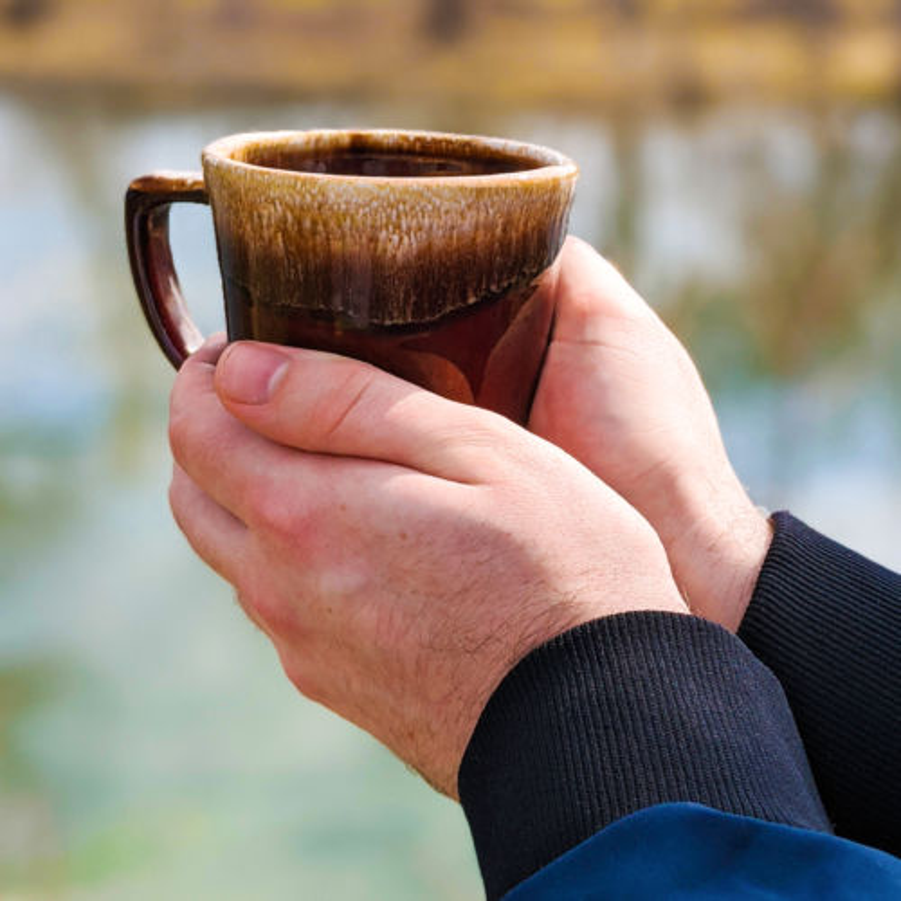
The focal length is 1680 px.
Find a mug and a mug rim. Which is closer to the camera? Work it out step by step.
Mug: at (370, 253), depth ≈ 40.1 cm
Mug rim: at (498, 146), depth ≈ 45.8 cm
Depths: 40.1 < 45.8
Closer to the camera: mug
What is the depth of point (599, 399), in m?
0.51
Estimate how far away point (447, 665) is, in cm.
40.8
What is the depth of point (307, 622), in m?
0.44
